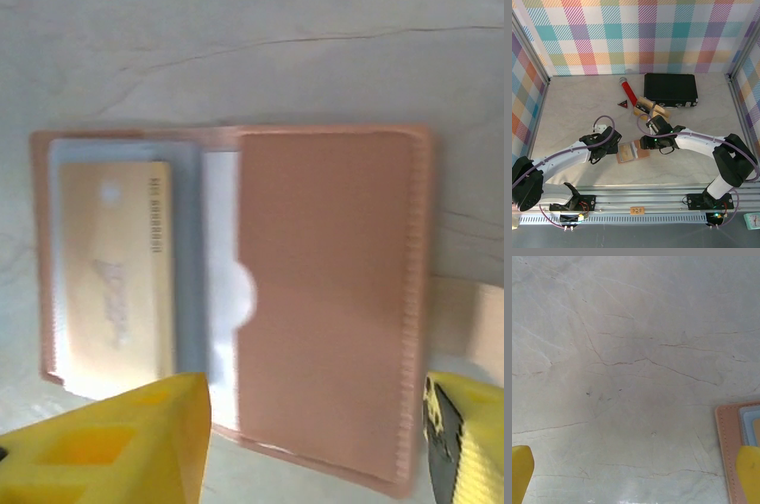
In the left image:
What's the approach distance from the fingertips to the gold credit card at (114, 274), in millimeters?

Close to 75 millimeters.

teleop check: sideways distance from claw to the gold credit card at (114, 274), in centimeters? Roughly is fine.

From here, 7 centimeters to the left.

